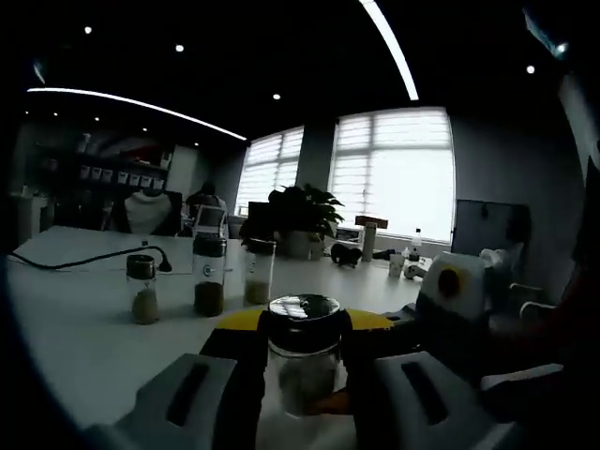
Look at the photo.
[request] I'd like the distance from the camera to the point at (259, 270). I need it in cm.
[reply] 34.7
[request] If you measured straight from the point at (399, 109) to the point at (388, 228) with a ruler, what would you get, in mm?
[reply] 1698
